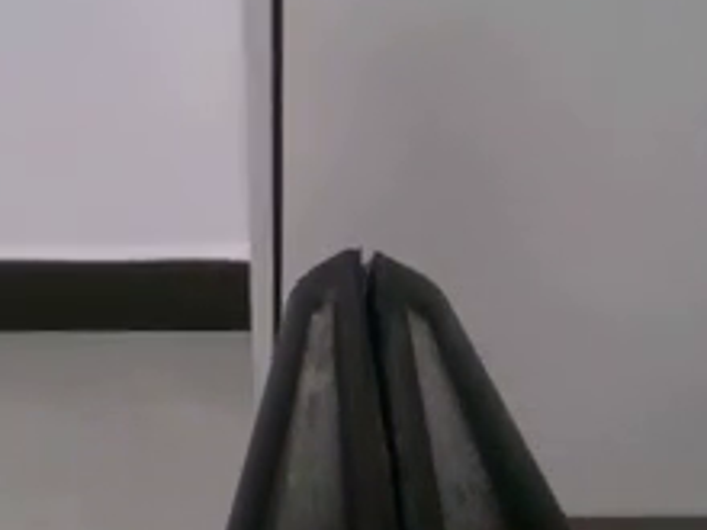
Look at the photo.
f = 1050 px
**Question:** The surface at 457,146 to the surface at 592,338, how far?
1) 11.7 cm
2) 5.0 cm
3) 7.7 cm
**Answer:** 1

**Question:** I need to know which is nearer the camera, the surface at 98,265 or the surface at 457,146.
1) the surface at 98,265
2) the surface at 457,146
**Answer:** 2

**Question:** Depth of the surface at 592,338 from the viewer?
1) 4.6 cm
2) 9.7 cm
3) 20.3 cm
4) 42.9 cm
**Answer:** 4

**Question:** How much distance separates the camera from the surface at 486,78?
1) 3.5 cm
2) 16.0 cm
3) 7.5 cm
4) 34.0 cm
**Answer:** 4

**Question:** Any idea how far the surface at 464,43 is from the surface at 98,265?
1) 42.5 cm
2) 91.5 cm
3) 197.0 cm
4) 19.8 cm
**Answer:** 1

